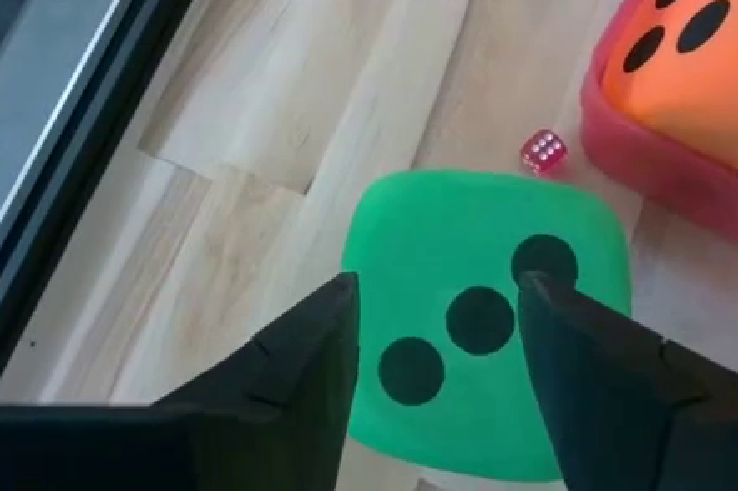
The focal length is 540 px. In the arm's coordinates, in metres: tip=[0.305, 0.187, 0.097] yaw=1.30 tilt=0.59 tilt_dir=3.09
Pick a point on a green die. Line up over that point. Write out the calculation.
Green die: pixel (453, 227)
Where the gripper would land: (450, 297)
Gap right in the picture: about 0.001 m
Gap up in the picture: about 0.018 m
Picture right, in the arm's axes = (cos(yaw), sin(yaw)) = (cos(1.30), sin(1.30)) = (0.267, 0.964)
Picture up, in the arm's axes = (-sin(yaw), cos(yaw)) = (-0.964, 0.267)
Move = gap right * picture right + gap up * picture up = 0.001 * (0.267, 0.964) + 0.018 * (-0.964, 0.267) = (-0.017, 0.006) m
New position = tip + move = (0.305, 0.187) + (-0.017, 0.006) = (0.288, 0.193) m
Length of the move = sqrt((-0.017)^2 + 0.006^2) = 0.018 m
Lined up to begin with (within 0.02 m)? 0.018 < 0.02, so yes
